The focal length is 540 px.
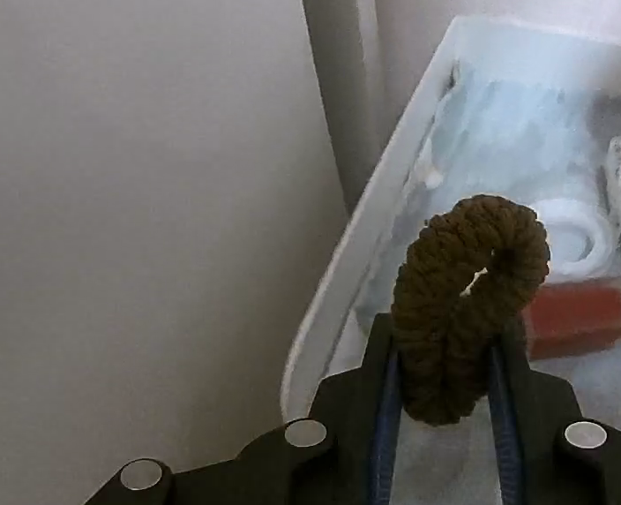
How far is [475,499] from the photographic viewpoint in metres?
0.164

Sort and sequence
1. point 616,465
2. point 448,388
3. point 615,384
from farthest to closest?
point 615,384 → point 448,388 → point 616,465

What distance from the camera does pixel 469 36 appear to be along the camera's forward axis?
277 mm

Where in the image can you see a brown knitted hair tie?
(468,304)

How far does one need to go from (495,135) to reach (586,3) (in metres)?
0.088

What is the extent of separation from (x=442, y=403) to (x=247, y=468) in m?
0.052

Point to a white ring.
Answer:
[574, 233]

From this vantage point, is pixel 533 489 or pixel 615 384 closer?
pixel 533 489

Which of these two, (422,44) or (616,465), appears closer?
(616,465)

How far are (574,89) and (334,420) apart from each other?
0.847ft

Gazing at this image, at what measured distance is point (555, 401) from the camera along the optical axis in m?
0.083

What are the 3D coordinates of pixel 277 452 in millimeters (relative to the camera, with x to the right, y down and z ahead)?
(-6, 30, 80)

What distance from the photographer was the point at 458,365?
10.7 cm

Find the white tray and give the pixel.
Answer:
(358, 220)

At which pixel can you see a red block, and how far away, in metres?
(583, 321), 0.160 metres

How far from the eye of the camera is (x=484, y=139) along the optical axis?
0.260 m

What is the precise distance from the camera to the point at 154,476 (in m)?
0.079

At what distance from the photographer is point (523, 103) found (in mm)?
272

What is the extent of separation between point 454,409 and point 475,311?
0.025 metres

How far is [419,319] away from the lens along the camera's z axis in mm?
104

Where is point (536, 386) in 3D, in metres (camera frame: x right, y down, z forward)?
(0.039, 0.024, 0.088)
